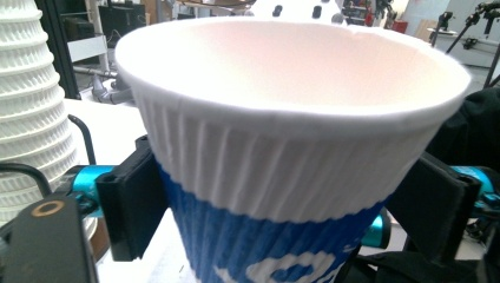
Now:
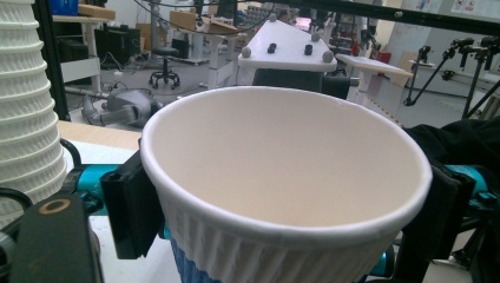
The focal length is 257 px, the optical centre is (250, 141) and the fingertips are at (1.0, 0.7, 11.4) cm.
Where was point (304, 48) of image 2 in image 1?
[313, 10]
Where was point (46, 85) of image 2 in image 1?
[49, 58]
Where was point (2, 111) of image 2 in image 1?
[6, 85]
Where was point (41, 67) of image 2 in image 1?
[42, 39]
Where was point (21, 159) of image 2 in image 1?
[30, 135]
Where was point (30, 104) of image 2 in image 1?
[33, 78]
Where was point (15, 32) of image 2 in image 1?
[11, 0]
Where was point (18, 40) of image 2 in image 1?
[14, 8]
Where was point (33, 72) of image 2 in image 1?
[34, 43]
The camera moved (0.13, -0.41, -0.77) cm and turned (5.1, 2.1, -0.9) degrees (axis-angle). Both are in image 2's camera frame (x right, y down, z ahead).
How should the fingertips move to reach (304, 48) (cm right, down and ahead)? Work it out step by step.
Same point in image 1: (313, 10)
Lens distortion: small
Without the rotation = (313, 10) rotated by (-5.1, -2.1, 0.9) degrees = (303, 39)
Parallax in y = 39 − 48 = -9 px, too small to triangulate
Depth by eye ≈ 14.4 cm
Right of the camera = (x − centre x) × depth ÷ focal length = (304 − 250) × 14.4 ÷ 257 = 3.0 cm
Down from the camera = (y − centre y) × depth ÷ focal length = (48 − 141) × 14.4 ÷ 257 = -5.2 cm
From the fingertips = (right, down, depth) − fingertips = (3.0, -5.2, 14.4) − (1.0, 0.7, 11.4) = (2.0, -5.9, 3.0) cm
Would the fingertips close on that exact spot? no
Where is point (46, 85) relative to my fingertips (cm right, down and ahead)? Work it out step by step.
Same point in image 1: (49, 58)
Lens distortion: small
Without the rotation = (49, 58) rotated by (-5.1, -2.1, 0.9) degrees = (40, 77)
Parallax in y = 77 − 85 = -8 px, too small to triangulate
Depth by eye ≈ 19.2 cm
Right of the camera ≈ -15.4 cm
Down from the camera ≈ -4.2 cm
From the fingertips = (right, down, depth) − fingertips = (-15.4, -4.2, 19.2) − (1.0, 0.7, 11.4) = (-16.4, -4.9, 7.8) cm
Would the fingertips close on that exact spot? no
